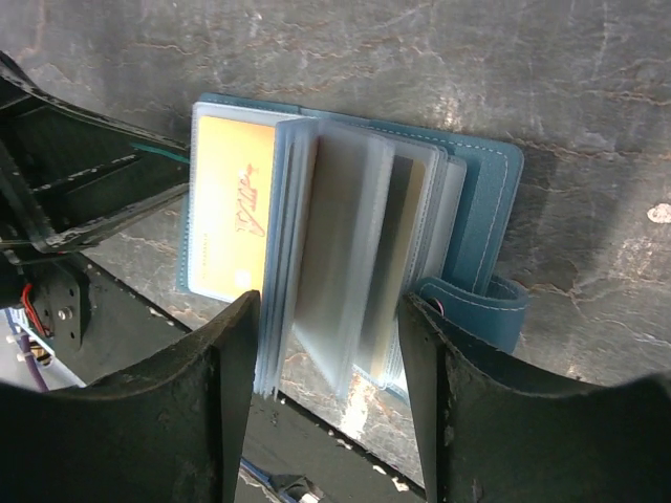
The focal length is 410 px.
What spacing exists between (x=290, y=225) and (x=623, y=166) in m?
0.106

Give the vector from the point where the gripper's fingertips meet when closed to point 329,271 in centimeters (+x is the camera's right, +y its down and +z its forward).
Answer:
(0.1, -1.1, -0.8)

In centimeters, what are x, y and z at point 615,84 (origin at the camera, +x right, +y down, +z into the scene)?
(8.5, -5.1, 12.3)

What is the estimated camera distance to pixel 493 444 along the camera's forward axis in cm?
6.4

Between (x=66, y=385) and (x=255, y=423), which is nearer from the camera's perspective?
(x=255, y=423)

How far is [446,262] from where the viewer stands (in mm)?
151

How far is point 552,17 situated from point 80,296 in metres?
0.336

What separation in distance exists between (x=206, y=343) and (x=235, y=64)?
151 millimetres

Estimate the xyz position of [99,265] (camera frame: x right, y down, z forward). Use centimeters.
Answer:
(-17.7, 0.9, 30.7)

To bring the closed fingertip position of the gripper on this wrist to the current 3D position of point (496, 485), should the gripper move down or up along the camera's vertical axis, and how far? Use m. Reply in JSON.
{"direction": "down", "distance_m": 0.022}

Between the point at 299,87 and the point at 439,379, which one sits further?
the point at 299,87

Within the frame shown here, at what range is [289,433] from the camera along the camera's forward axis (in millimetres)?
233

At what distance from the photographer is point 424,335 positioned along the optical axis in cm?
10.9

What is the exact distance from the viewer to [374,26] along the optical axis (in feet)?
0.516

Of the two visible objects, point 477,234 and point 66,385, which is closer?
point 477,234

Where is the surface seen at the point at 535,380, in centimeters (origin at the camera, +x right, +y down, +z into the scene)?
(3.5, 2.2, 7.0)

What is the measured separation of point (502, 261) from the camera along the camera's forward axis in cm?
15.2

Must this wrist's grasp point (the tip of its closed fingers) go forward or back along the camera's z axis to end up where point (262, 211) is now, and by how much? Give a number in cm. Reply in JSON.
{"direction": "forward", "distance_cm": 3.6}

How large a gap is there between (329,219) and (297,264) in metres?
0.019

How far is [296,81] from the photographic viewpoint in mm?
181

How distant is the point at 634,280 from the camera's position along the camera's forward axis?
0.131 metres

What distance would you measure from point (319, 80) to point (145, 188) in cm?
9.6

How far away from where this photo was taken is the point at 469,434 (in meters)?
0.075

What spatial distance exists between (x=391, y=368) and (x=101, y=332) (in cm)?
26.2

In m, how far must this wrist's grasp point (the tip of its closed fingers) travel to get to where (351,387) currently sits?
0.073

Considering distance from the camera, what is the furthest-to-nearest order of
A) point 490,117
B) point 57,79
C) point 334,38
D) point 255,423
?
point 57,79 → point 255,423 → point 334,38 → point 490,117

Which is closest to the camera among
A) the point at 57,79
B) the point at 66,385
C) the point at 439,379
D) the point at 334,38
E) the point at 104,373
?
the point at 439,379
